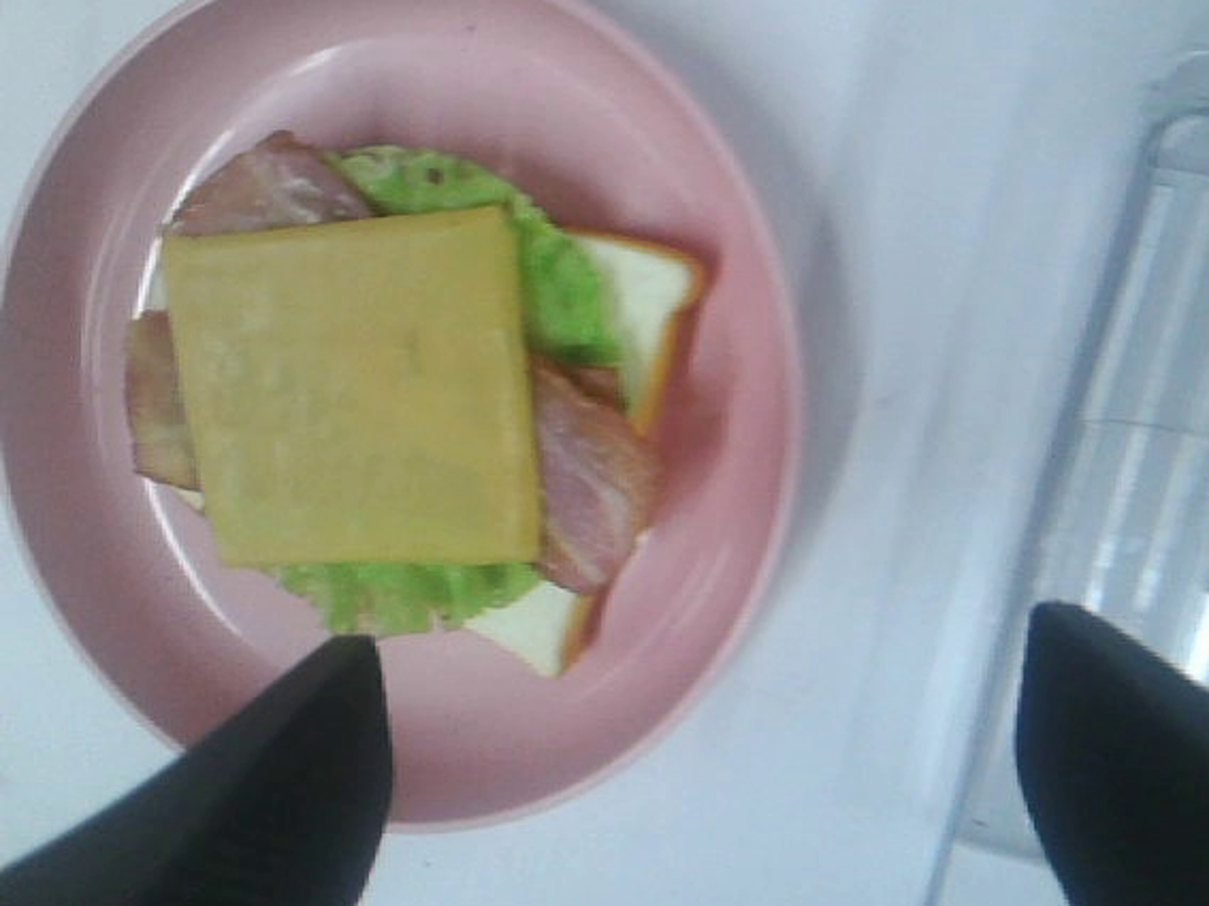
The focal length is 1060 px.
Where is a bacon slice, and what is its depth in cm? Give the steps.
Pixel: (600, 470)
Edge pixels: (596, 400), (601, 587)
Size in pixels = √((601 − 596)² + (587 − 400)²) = 187 px
Real size ≈ 4.2 cm
Depth = focal length × real size / size in pixels = 1060 × 4.2 / 187 = 23.8 cm
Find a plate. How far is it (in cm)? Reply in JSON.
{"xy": [348, 47], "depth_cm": 25.9}
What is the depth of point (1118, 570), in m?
0.258
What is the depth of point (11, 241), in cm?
26.1
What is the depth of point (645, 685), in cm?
26.4
